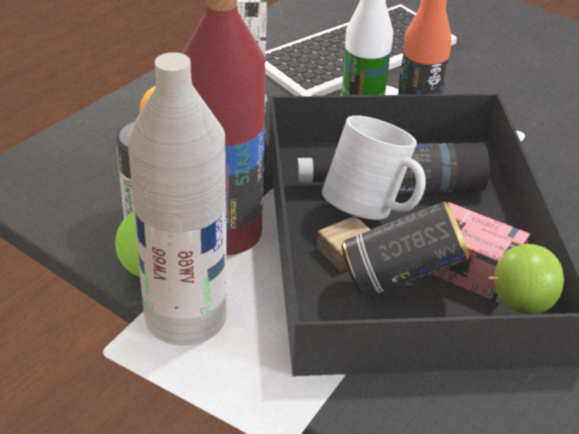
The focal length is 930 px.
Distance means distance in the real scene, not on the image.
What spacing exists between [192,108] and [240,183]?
208mm

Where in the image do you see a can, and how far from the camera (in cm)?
(404, 250), 95.8 cm

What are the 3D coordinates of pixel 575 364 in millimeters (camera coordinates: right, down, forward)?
(295, 152, 961)

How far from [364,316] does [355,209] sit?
0.423 ft

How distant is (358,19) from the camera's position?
1.180 metres

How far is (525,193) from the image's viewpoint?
1.115 metres

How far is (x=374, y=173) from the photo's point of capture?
1040 millimetres

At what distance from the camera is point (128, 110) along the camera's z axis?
4.242 ft

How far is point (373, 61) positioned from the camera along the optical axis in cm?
120.0

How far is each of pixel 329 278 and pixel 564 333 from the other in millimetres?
261

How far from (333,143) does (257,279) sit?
0.913ft

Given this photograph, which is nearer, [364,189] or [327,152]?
[364,189]

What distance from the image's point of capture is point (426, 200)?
115.8 cm

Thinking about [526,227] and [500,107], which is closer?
[526,227]

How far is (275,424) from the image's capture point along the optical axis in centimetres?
89.3

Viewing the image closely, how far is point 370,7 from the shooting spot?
116.7 cm

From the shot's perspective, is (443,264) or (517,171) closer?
(443,264)

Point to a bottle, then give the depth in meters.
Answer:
[179,208], 0.847 meters

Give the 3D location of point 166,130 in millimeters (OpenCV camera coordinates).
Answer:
(-107, -75, 809)
